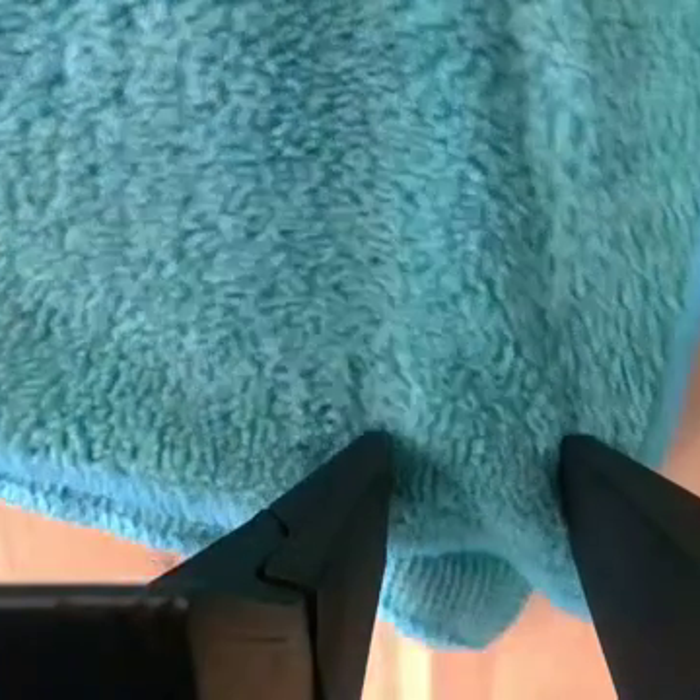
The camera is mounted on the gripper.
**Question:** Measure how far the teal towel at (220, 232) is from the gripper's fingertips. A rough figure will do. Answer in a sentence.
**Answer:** The gap from the gripper tips to the teal towel at (220, 232) is around 6 centimeters.

